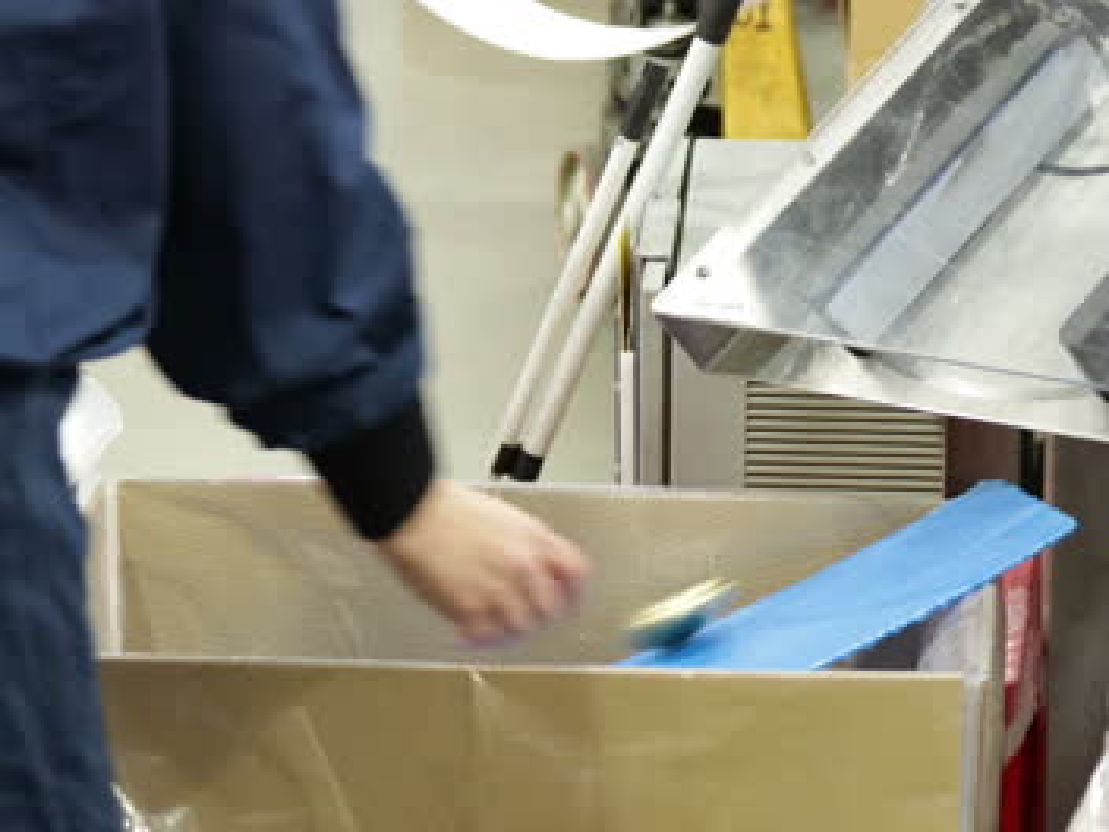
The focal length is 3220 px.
<question>Tell me the distance from the camera to the brown corrugated cardboard seen at (x=363, y=603). I need it in centimetres.</question>
<answer>237 cm</answer>
<question>Which is bigger, really: the brown corrugated cardboard seen at (x=363, y=603) or the machine vent grille?</question>
<answer>the brown corrugated cardboard</answer>
<question>Kindly provide the distance between the brown corrugated cardboard seen at (x=363, y=603) and the machine vent grille seen at (x=839, y=445). I need it in centimetres.</question>
<answer>43 cm</answer>
